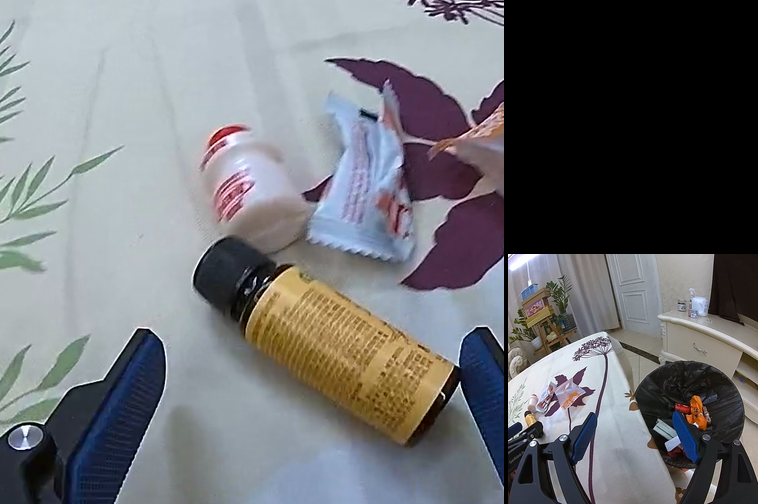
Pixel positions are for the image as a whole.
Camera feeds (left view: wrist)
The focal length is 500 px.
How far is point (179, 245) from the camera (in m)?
0.15
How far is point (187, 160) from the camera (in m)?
0.18
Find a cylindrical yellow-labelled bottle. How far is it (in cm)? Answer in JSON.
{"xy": [325, 340], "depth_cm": 11.2}
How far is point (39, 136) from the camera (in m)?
0.18
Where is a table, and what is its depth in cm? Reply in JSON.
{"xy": [7, 304], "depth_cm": 13.6}
